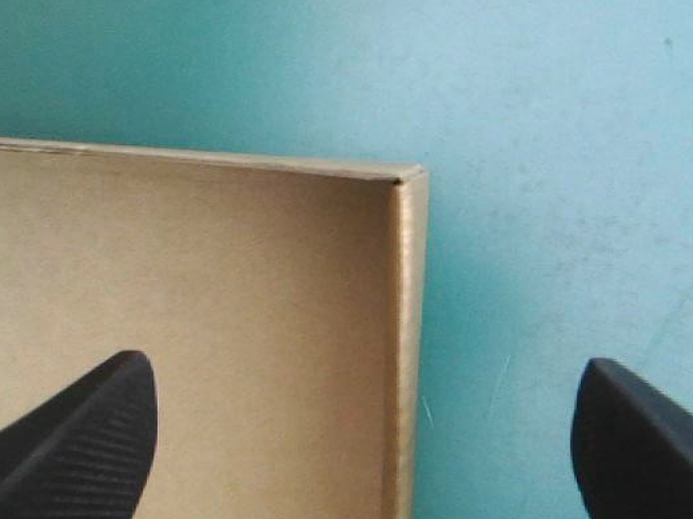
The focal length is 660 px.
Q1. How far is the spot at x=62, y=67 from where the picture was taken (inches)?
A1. about 9.9 in

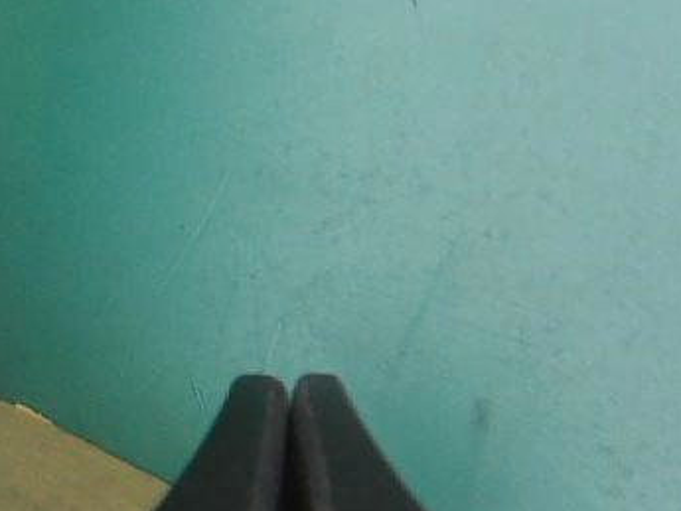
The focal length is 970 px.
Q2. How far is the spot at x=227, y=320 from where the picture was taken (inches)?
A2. about 13.3 in

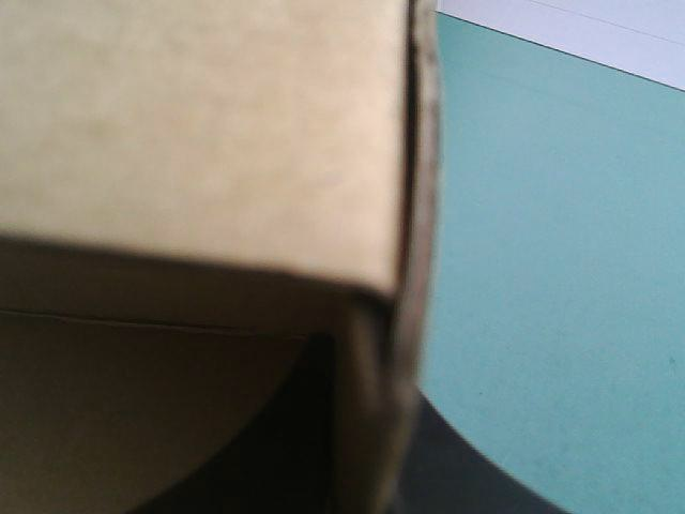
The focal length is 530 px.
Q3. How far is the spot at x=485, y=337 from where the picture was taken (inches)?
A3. about 9.4 in

